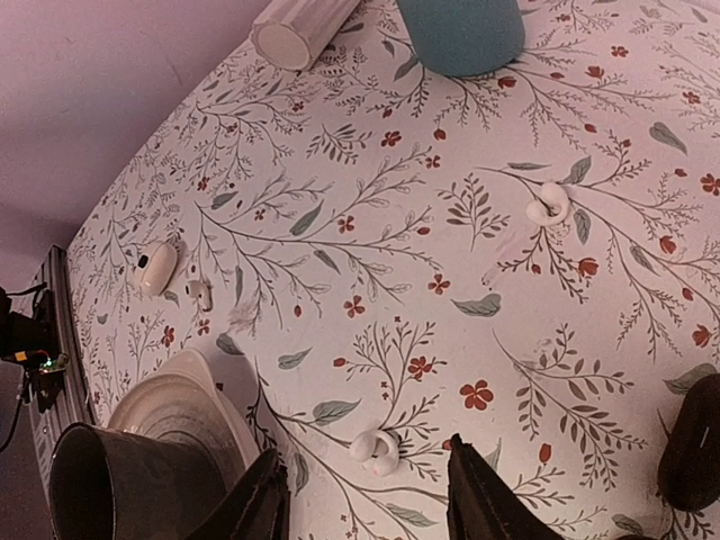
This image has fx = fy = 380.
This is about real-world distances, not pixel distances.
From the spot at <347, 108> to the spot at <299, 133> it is 4.9 cm.
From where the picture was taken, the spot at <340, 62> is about 36.7 cm away.
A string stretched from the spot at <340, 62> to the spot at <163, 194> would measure 25.0 cm.
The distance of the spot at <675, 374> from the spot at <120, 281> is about 48.8 cm.
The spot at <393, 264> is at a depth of 24.1 cm.
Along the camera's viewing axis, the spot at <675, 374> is 14.5 cm out.
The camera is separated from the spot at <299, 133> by 33.8 cm.
